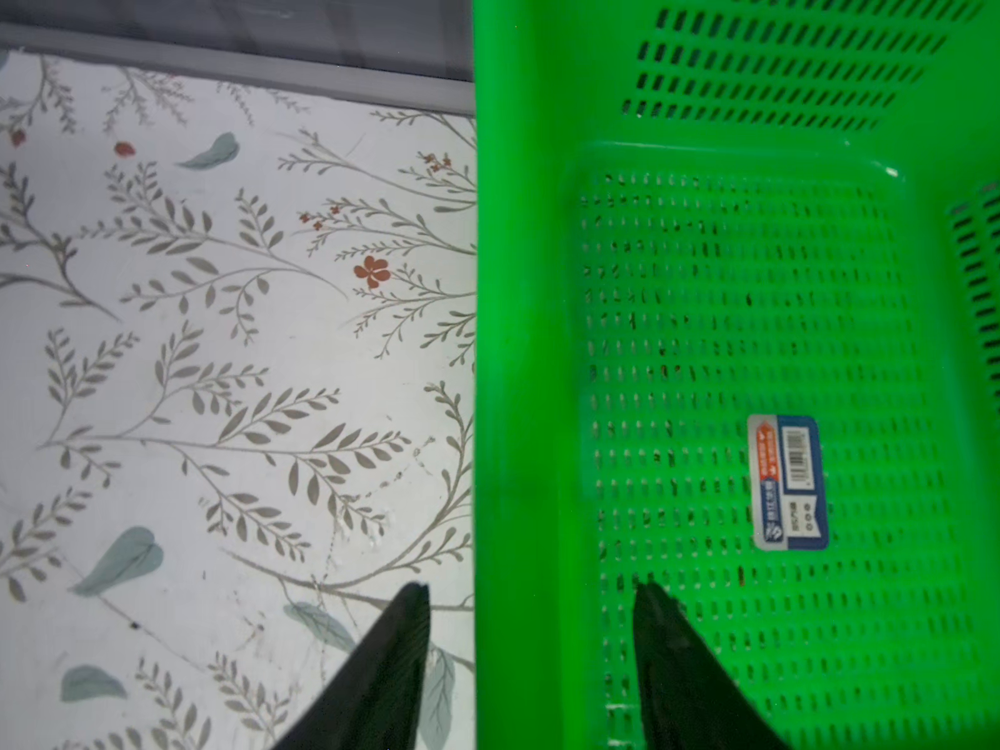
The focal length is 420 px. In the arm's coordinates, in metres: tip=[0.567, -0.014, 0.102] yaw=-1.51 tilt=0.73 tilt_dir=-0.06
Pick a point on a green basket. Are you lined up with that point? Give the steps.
Green basket: pixel (820, 209)
Spot straight below the gripper: (507, 549)
Gap right in the picture ≈ 0.159 m
Gap up in the picture ≈ 0.152 m
Picture right, in the arm's axes = (cos(yaw), sin(yaw)) = (cos(-1.51), sin(-1.51)) = (0.061, -0.998)
Picture up, in the arm's axes = (-sin(yaw), cos(yaw)) = (0.998, 0.061)
Move = gap right · picture right + gap up · picture up = 0.159 · (0.061, -0.998) + 0.152 · (0.998, 0.061) = (0.161, -0.149) m
Goal = tip + move = (0.567, -0.014) + (0.161, -0.149) = (0.728, -0.163) m
Length of the move = √(0.161² + (-0.149)²) = 0.219 m
Lined up (within 0.02 m)? 0.219 ≥ 0.02, so no
